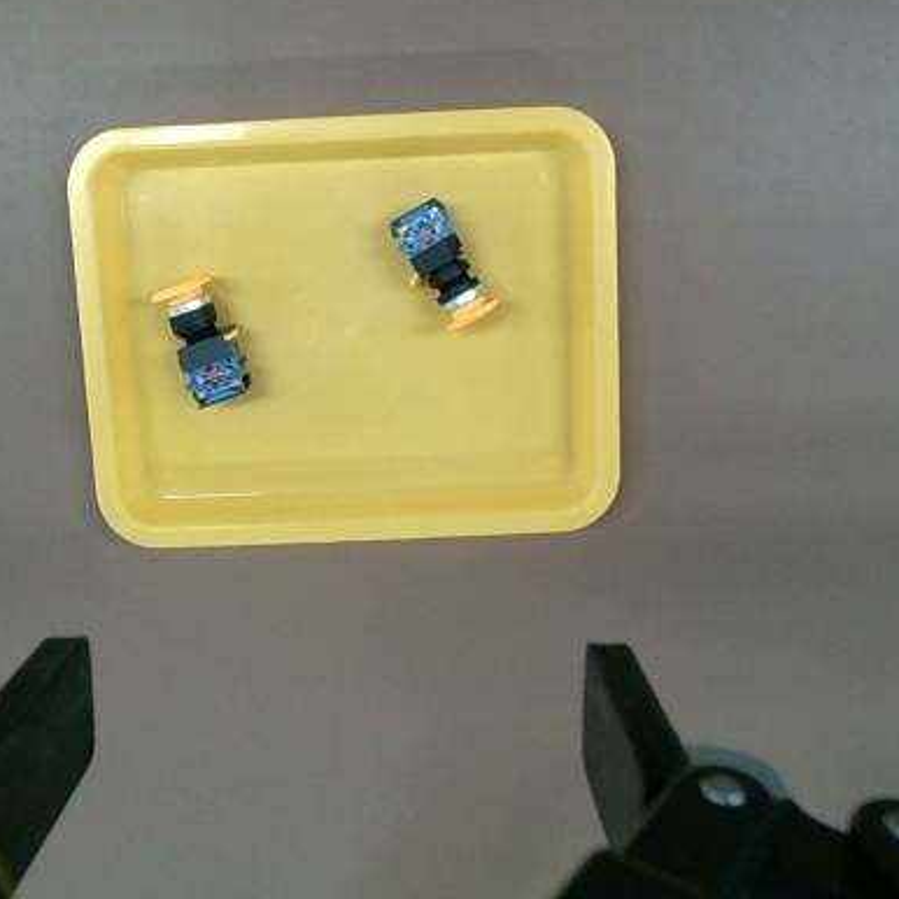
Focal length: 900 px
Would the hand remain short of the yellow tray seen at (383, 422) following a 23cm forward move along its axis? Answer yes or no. Yes
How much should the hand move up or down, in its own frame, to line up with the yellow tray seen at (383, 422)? Down by 4.3cm
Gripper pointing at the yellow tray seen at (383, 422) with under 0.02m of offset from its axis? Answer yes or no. No
